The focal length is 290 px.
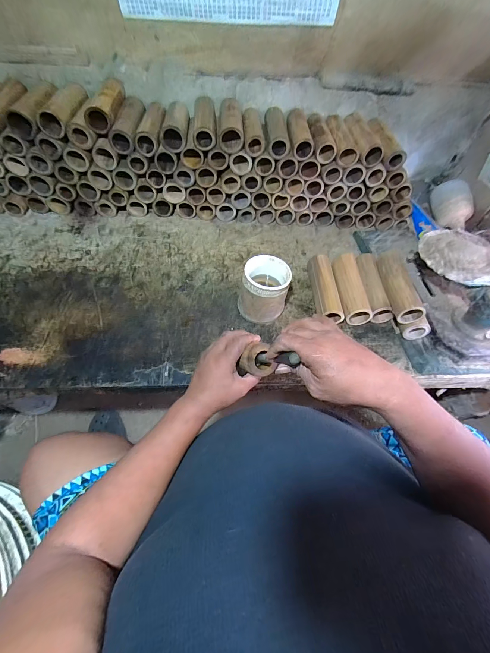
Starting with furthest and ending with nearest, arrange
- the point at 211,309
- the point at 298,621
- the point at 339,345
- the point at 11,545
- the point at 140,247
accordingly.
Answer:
1. the point at 140,247
2. the point at 211,309
3. the point at 11,545
4. the point at 339,345
5. the point at 298,621

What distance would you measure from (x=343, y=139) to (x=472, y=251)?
40.1 centimetres

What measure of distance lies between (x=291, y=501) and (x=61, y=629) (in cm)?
18.6

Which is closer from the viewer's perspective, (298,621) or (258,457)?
(298,621)

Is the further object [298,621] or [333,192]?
[333,192]

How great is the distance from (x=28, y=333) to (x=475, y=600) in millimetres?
757

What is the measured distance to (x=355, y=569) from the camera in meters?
0.214

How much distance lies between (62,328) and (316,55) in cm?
88.8

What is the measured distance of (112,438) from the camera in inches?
22.57

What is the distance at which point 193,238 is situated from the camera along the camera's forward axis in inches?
31.84

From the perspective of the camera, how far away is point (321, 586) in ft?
0.663

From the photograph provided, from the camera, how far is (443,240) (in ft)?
2.147

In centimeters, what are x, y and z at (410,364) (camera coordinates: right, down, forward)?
(35.6, 8.1, 63.5)

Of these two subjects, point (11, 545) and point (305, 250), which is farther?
point (305, 250)

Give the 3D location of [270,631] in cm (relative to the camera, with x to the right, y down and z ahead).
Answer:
(1.6, 18.3, 17.7)

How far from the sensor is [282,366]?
1.185 ft

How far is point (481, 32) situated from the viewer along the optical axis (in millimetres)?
667

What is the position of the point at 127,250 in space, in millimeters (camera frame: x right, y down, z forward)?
(-304, -197, 764)

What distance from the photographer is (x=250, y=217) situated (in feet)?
2.840

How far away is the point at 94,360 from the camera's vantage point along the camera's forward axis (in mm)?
597

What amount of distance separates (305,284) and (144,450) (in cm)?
53.3

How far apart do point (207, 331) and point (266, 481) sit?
1.300 feet

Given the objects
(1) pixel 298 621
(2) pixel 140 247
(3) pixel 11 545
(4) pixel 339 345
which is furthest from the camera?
(2) pixel 140 247
